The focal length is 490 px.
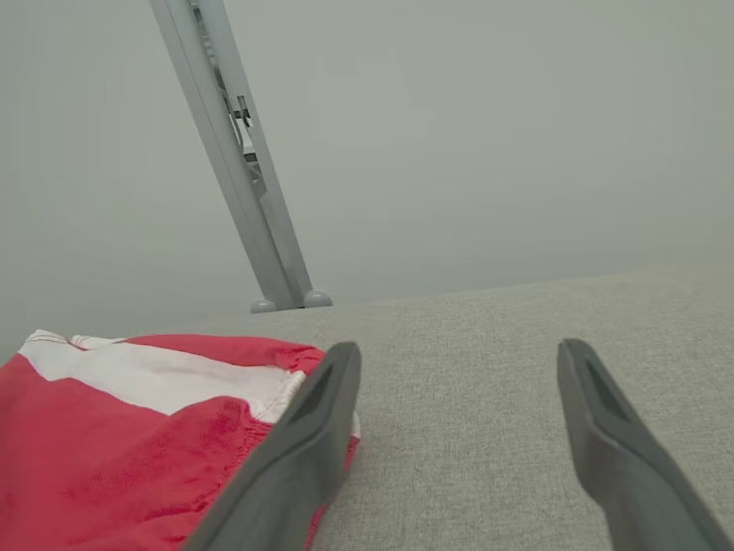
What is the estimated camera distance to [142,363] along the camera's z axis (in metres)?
0.301

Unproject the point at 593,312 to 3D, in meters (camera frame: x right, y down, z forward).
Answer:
(0.149, 0.024, 0.304)

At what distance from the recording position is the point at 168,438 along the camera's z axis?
0.702 feet

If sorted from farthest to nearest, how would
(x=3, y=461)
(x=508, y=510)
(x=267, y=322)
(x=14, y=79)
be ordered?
1. (x=14, y=79)
2. (x=267, y=322)
3. (x=3, y=461)
4. (x=508, y=510)

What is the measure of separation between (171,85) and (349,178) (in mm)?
221

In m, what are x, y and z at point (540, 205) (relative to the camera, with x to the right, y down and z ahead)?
(0.215, -0.088, 0.595)

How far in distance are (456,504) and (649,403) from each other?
0.108 meters

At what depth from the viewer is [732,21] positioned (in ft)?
1.514

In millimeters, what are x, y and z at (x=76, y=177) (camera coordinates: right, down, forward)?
(-364, -122, 696)

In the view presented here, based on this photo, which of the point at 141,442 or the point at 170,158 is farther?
the point at 170,158

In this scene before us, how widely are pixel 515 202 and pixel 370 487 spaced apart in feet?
1.548

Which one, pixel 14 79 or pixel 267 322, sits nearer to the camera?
pixel 267 322

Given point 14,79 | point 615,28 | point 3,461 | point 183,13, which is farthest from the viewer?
point 14,79

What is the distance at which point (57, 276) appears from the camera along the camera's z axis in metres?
0.775

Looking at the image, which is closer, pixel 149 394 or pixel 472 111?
pixel 149 394

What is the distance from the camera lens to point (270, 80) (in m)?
0.602

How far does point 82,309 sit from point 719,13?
0.906 meters

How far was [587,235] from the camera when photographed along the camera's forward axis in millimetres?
599

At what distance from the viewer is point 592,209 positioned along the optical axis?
22.91 inches

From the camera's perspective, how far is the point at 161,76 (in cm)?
61.7

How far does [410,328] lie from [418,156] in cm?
32.1

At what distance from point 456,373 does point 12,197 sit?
702 mm

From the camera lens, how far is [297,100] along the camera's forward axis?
605 millimetres
